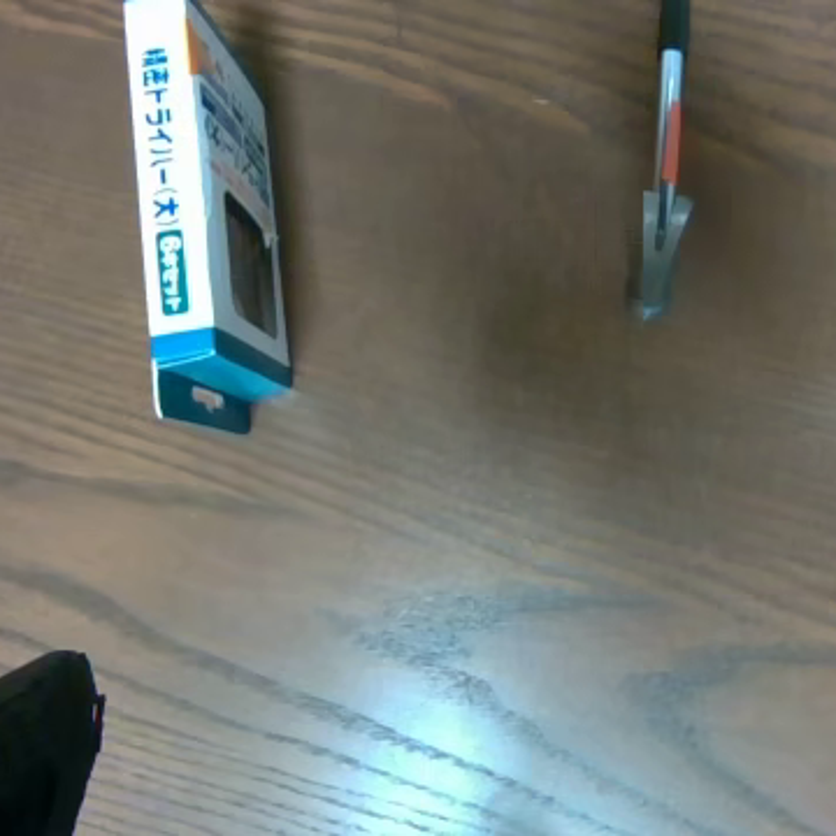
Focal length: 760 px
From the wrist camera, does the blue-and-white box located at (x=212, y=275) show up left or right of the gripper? left
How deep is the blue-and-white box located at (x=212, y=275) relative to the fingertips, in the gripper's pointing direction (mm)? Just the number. 163
